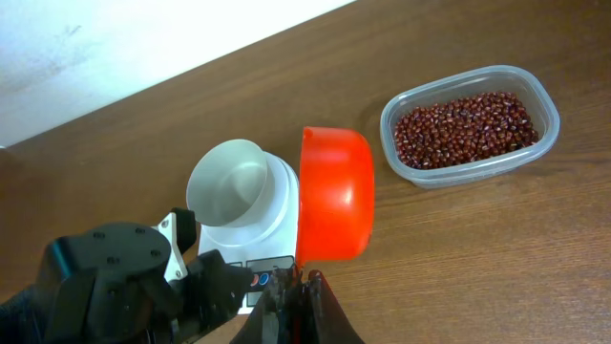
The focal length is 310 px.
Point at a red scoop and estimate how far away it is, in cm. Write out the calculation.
Position in the image: (335, 196)
Endpoints: (334, 259), (339, 128)
Span in pixels = sqrt((339 - 334)^2 + (259 - 128)^2) = 131 px
True span: about 4.4 cm
Depth = focal length * true span / span in pixels = 310 * 4.4 / 131 = 10.4 cm
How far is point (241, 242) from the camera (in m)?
0.402
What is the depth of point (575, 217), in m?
0.309
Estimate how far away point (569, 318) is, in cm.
27.8
